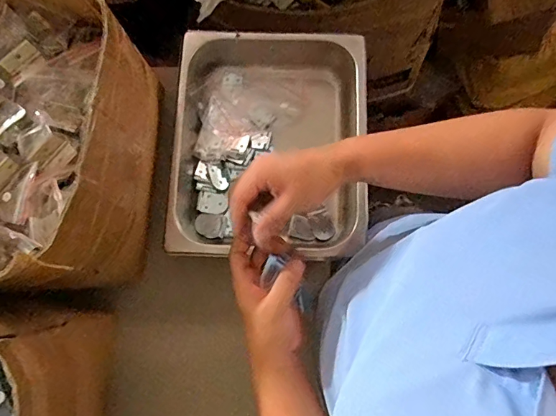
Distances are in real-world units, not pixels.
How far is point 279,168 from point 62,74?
0.897 feet

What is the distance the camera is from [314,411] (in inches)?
15.83

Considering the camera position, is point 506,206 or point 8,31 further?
point 8,31

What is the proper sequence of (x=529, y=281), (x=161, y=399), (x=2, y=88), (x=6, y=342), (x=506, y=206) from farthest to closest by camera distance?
(x=161, y=399) → (x=2, y=88) → (x=6, y=342) → (x=506, y=206) → (x=529, y=281)

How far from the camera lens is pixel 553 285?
0.226 meters

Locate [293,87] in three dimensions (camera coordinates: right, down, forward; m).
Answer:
(0.023, -0.182, 0.634)

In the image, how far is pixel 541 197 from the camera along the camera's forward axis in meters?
0.260

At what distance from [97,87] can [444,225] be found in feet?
1.091

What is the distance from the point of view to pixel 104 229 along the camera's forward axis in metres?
0.435

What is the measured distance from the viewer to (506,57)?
925 millimetres

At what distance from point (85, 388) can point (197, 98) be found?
0.399 m

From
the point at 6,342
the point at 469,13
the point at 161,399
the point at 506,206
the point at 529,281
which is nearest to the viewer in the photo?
the point at 529,281

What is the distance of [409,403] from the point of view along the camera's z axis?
9.78 inches

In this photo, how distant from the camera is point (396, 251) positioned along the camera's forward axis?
386 millimetres

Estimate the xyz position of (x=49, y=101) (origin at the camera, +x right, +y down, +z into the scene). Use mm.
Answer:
(-250, -117, 457)

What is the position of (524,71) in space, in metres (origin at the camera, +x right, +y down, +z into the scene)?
(0.552, -0.307, 0.938)

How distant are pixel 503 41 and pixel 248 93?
613 mm

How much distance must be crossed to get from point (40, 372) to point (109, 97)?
0.876 ft

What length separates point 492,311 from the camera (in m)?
0.247

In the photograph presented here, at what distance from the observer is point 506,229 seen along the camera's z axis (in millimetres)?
268

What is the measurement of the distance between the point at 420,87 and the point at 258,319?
28.82 inches

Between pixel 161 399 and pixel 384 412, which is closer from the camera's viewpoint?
pixel 384 412

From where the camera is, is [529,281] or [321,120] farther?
[321,120]
